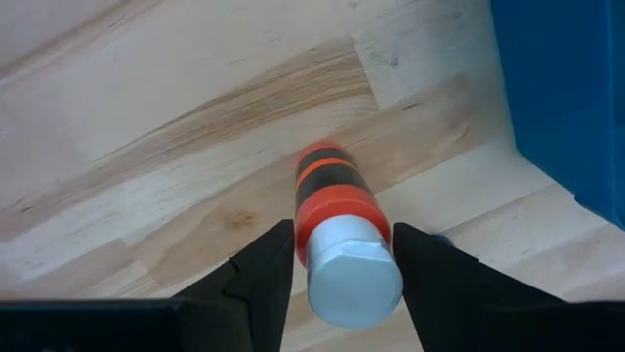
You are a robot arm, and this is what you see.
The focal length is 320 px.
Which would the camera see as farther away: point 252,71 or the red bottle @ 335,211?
Point 252,71 is more distant.
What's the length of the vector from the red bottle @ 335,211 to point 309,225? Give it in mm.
That's roughly 10 mm.
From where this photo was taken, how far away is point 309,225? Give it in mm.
Close to 106 mm.
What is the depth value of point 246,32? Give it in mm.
152 mm, roughly.
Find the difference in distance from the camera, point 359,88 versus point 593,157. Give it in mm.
That's about 43 mm.
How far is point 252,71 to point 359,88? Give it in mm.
Looks like 56 mm.
